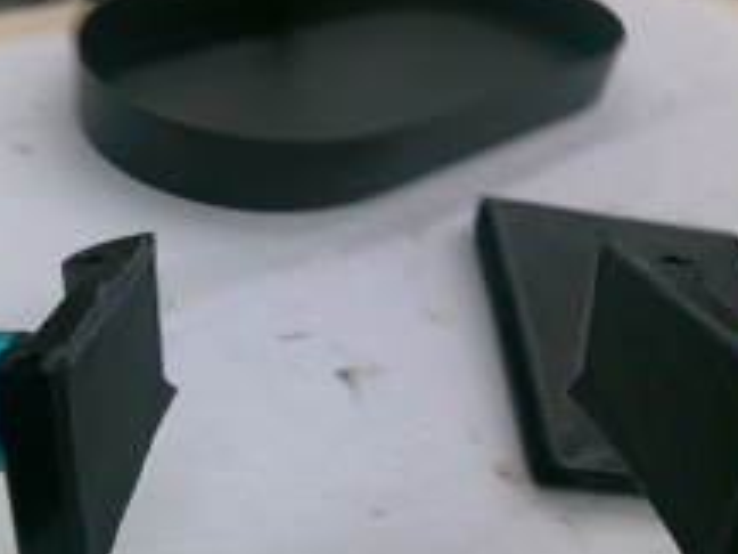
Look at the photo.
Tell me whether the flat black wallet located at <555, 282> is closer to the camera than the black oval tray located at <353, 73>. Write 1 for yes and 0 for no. 1
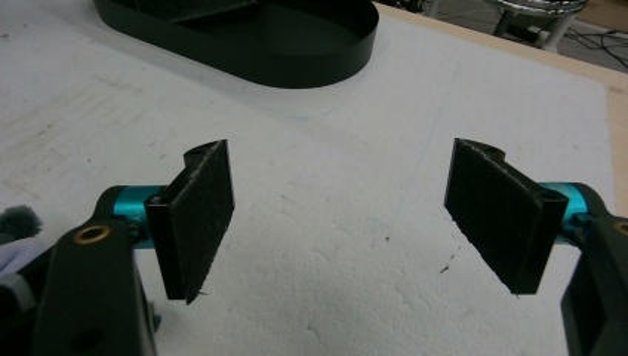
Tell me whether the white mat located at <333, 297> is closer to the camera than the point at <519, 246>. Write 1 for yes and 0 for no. 0
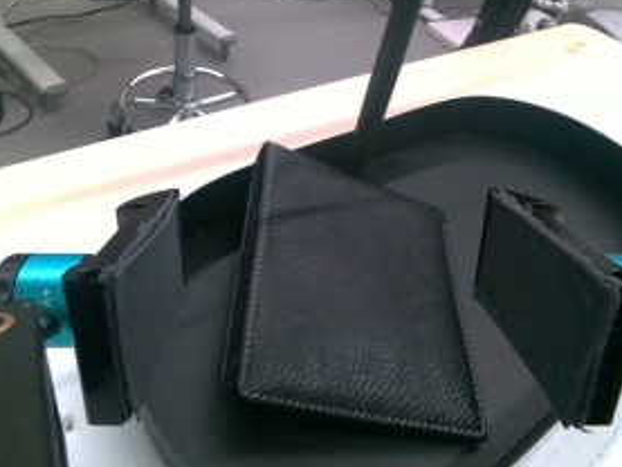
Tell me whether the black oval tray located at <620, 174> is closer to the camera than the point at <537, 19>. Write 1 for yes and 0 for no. 1
